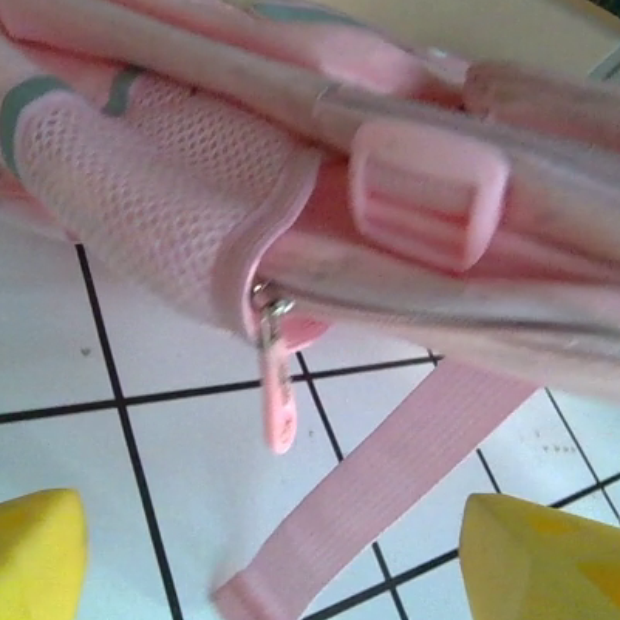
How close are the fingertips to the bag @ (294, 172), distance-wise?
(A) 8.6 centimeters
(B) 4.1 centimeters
A

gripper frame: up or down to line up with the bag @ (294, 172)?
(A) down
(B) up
B

